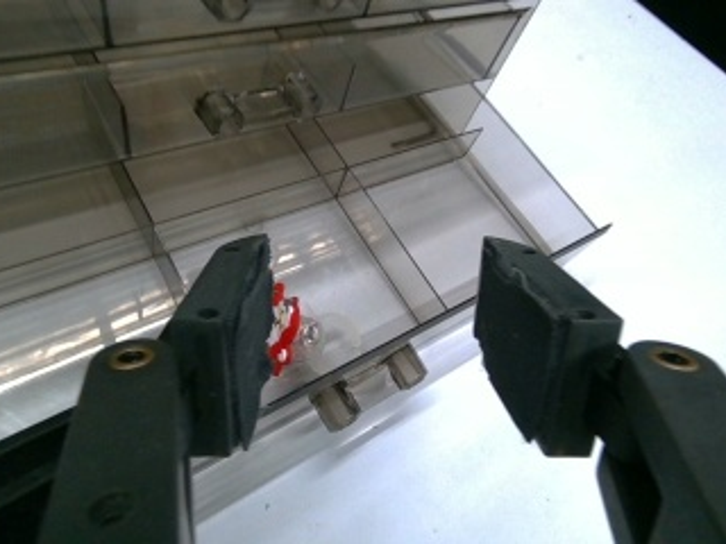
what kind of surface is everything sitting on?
It's a plain white surface, like a tabletop.

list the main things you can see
clear drawer organizer, red and silver item, gripper fingers

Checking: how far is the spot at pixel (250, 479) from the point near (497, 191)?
around 160 millimetres

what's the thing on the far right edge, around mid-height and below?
It's a black gripper finger with a brass-colored fastener.

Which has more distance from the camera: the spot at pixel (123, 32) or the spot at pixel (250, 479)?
the spot at pixel (250, 479)

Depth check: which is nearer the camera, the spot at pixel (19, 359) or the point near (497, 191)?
the spot at pixel (19, 359)

